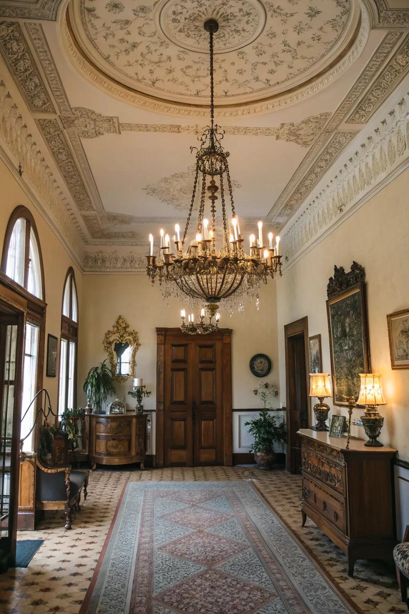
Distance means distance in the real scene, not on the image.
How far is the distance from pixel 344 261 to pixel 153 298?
15.9 feet

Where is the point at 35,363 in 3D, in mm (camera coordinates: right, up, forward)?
(-2164, -720, 5984)

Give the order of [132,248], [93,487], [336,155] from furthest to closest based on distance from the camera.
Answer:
[132,248] > [93,487] > [336,155]

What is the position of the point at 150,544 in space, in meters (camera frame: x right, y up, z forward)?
(-0.56, -2.45, 4.82)

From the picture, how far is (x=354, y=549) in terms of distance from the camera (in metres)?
4.10

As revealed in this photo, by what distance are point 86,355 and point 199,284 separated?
567 cm

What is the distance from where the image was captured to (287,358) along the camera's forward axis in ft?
29.4

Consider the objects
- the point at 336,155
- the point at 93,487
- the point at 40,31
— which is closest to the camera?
the point at 40,31

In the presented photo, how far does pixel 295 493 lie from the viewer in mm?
7035

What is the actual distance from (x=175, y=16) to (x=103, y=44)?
695 mm

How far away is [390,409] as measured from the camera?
4.63m

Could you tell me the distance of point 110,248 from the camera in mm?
9703

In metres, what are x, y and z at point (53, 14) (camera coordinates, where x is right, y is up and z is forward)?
(-1.12, 2.17, 3.47)

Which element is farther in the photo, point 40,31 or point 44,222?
point 44,222

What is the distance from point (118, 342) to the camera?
9.57 metres

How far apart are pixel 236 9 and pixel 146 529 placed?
17.2ft

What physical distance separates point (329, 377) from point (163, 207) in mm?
3829

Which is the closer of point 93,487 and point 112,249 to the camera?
point 93,487

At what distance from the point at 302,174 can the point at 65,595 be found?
5.56m

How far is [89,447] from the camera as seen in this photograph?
29.0 feet

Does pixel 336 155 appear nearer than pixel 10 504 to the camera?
No

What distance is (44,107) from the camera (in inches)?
188

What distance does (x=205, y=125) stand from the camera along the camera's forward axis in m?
5.27
